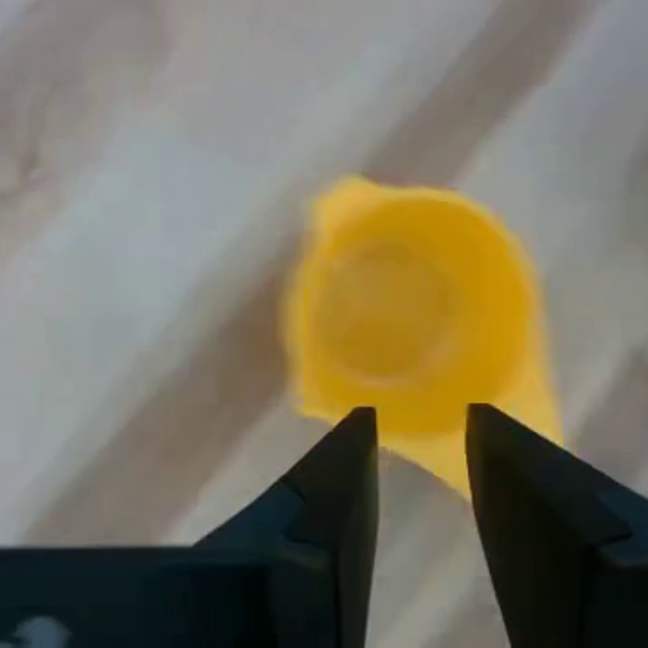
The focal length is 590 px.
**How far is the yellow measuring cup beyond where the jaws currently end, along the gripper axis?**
approximately 0.091 metres

